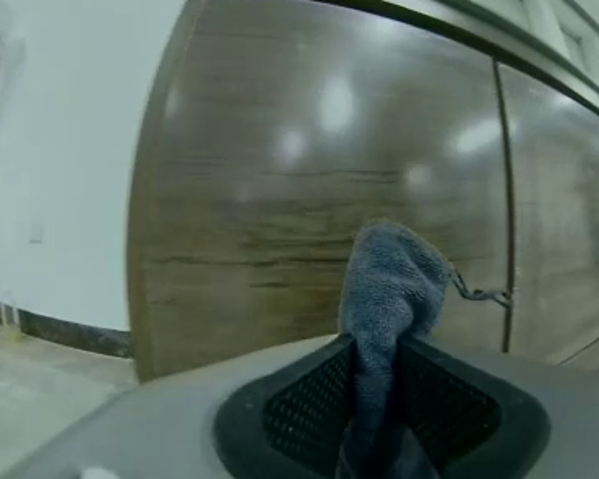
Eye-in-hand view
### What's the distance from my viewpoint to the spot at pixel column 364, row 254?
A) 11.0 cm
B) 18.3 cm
A)

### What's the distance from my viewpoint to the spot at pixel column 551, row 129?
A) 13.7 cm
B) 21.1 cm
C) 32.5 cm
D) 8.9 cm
B)

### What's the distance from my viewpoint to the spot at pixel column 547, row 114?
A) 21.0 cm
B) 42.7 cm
A)

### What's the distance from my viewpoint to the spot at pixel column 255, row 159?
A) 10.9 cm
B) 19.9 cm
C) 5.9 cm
B)

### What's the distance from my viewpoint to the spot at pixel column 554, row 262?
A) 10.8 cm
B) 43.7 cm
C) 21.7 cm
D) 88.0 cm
C)

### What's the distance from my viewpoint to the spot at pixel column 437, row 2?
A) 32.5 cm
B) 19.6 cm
B)

